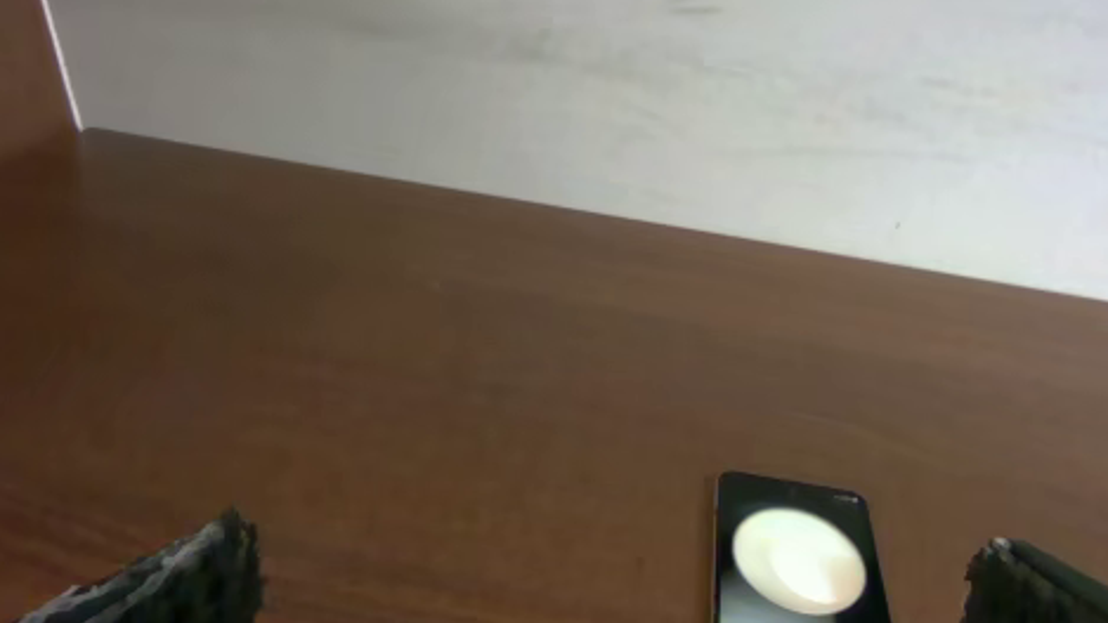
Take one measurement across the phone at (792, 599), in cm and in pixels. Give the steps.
True size ≈ 7.1 cm
Endpoints: (714, 599), (884, 599)
Apparent size = 884 - 714 = 170 px
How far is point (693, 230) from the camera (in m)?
0.625
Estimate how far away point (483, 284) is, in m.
0.509
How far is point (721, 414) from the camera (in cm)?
41.5
